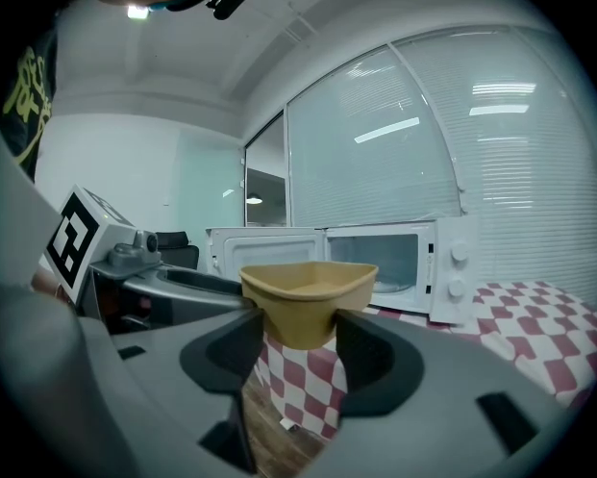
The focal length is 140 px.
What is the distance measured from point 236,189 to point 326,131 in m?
1.27

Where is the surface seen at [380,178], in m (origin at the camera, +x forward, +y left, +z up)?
(0.646, -0.410, 0.306)

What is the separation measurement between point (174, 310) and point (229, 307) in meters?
0.04

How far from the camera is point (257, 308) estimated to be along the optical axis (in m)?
0.10

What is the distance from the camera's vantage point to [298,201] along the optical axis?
3.430ft

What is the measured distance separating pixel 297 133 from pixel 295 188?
18.94 inches

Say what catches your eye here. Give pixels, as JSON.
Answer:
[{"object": "wall", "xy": [107, 154]}]

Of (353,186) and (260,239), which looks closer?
(260,239)

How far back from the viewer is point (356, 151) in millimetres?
720

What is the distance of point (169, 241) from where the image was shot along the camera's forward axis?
102.0cm

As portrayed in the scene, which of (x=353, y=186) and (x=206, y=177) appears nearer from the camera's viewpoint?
(x=353, y=186)

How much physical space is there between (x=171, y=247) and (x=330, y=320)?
145.4 cm

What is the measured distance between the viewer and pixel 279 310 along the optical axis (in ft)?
0.29

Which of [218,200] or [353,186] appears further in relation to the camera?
[218,200]

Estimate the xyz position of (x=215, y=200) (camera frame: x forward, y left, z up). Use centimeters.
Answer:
(150.8, 94.3, 44.2)

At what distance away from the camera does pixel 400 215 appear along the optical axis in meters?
0.59

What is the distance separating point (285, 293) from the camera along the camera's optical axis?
0.281 ft

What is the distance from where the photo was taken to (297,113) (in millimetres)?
1018
